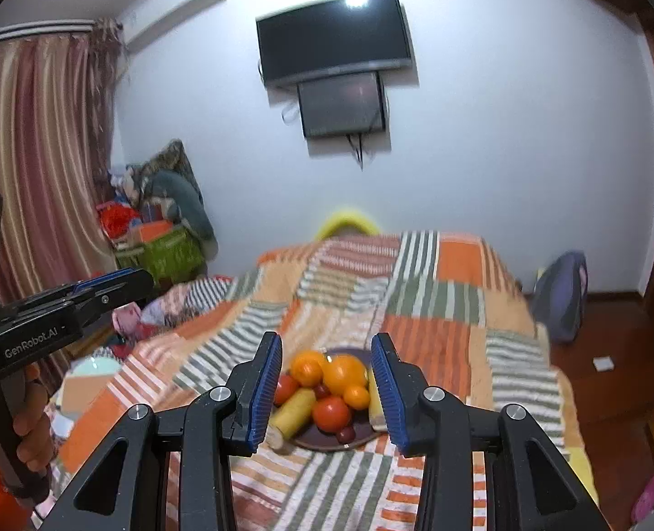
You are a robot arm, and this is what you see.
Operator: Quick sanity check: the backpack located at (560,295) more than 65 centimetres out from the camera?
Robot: Yep
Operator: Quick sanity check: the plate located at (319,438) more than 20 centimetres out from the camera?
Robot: Yep
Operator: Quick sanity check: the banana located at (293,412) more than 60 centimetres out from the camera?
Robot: Nope
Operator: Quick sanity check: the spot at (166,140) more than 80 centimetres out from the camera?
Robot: Yep
